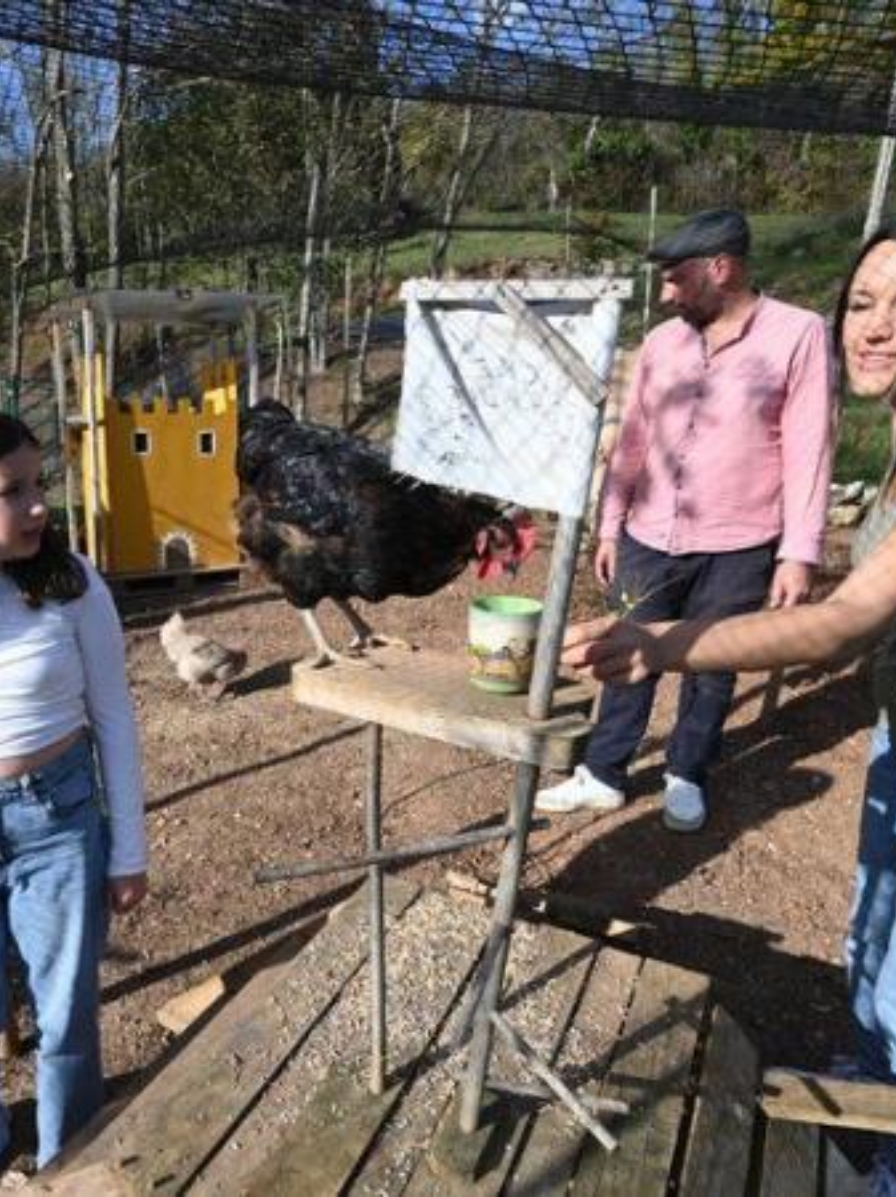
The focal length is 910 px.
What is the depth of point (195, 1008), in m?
2.85
